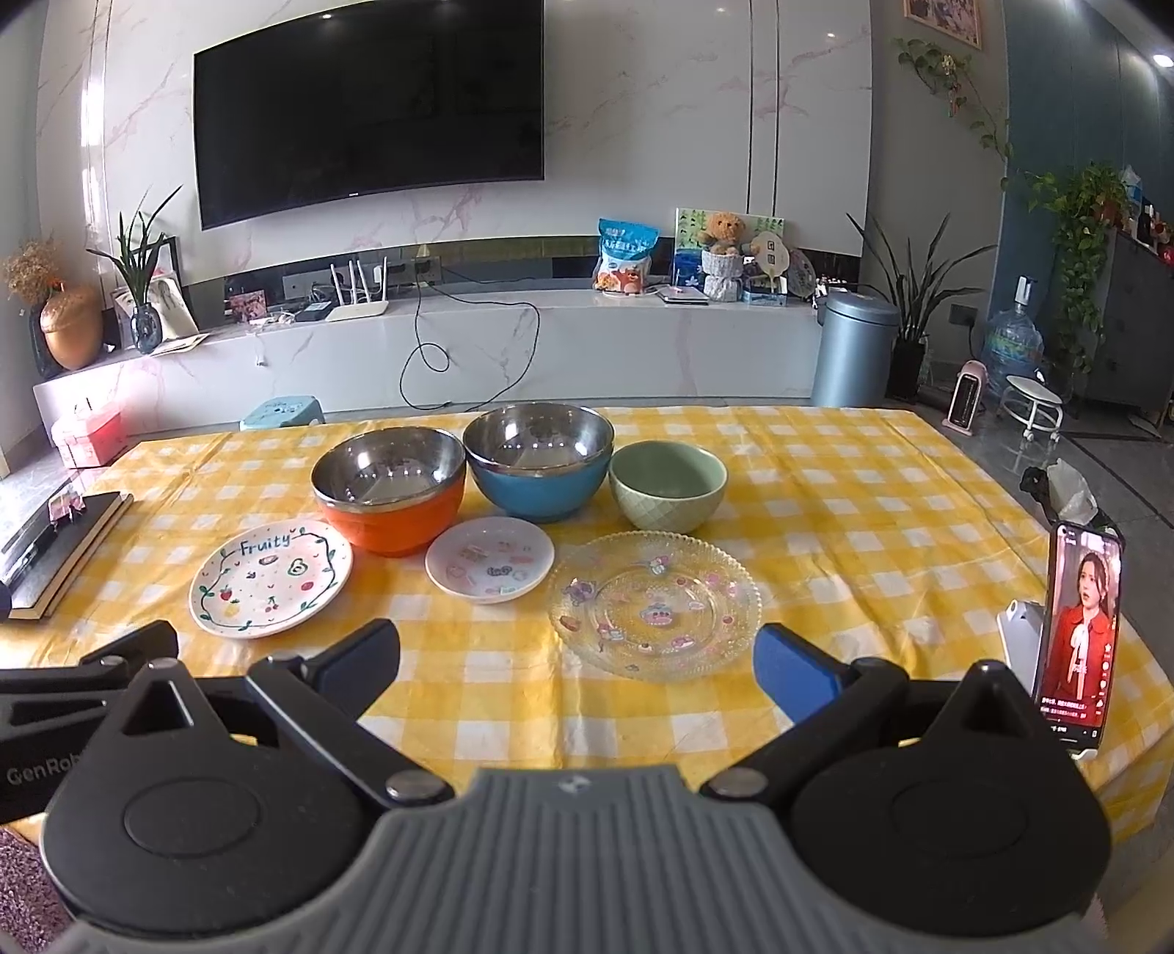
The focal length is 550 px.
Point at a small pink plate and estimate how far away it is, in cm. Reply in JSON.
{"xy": [489, 559], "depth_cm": 40.3}
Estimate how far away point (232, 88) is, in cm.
110.1
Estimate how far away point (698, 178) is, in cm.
150.9
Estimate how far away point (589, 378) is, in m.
1.59
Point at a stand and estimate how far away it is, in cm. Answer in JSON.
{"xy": [1023, 638], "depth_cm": 29.4}
